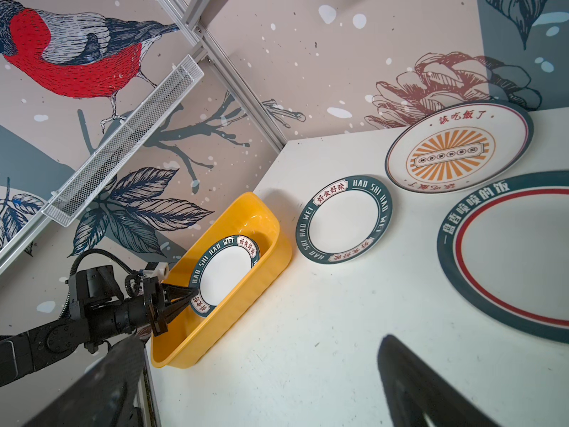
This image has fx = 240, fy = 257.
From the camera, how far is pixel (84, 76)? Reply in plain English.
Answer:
The range from the camera to pixel (84, 76) is 506 millimeters.
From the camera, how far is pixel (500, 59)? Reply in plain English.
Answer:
The range from the camera to pixel (500, 59) is 363 millimeters.
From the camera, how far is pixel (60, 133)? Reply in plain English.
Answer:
The range from the camera to pixel (60, 133) is 495 millimeters.
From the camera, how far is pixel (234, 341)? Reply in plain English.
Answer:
The range from the camera to pixel (234, 341) is 438 millimeters.
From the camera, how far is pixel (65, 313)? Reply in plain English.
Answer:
The range from the camera to pixel (65, 313) is 393 millimeters.
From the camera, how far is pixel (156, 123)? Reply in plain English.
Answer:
The range from the camera to pixel (156, 123) is 552 millimeters.
